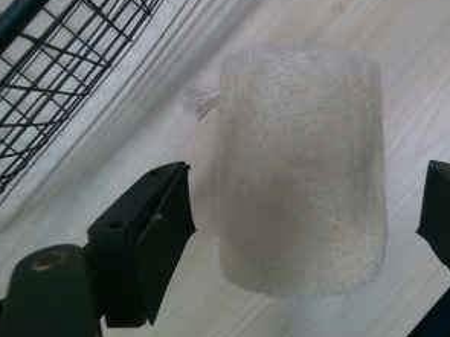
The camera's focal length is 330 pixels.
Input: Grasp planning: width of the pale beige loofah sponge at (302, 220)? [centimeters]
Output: That'd be about 5.4 cm.
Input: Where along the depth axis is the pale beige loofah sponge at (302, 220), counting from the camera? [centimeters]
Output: It's about 9.9 cm away.
